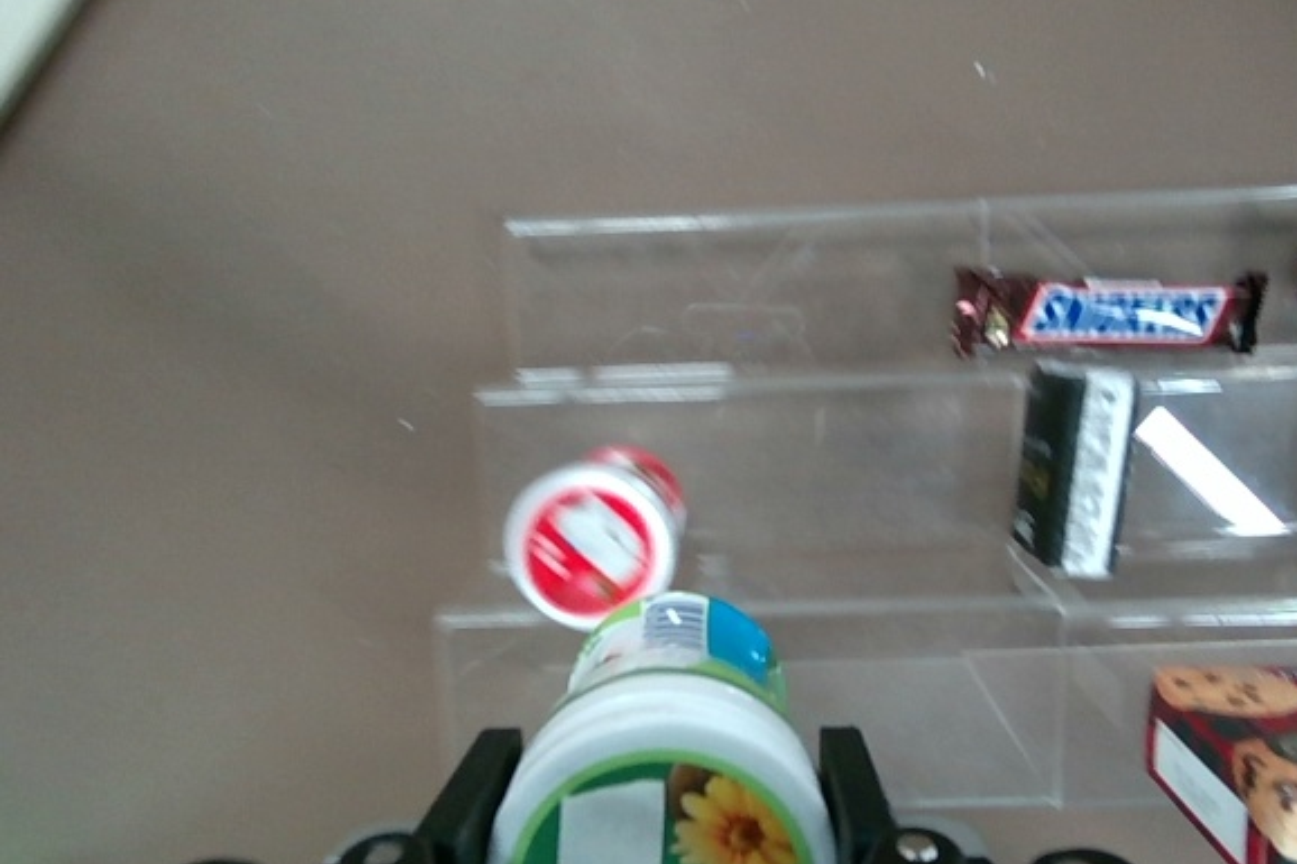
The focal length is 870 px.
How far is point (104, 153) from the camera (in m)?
0.45
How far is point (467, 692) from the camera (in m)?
0.48
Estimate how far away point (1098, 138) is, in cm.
43.1
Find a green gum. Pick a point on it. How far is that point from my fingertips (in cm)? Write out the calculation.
Where the fingertips would meet: pixel (674, 758), depth ≈ 15.5 cm
Green gum: pixel (665, 829), depth ≈ 12.7 cm
Ahead = object depth - fingertip depth = 12.7 - 15.5 = -2.8 cm
Right of the fingertips ≈ 0.0 cm
Down from the fingertips ≈ 0.1 cm
Straight-line distance = √(ahead² + right² + down²) = √((-2.8)² + 0.0² + 0.1²) = 2.8 cm
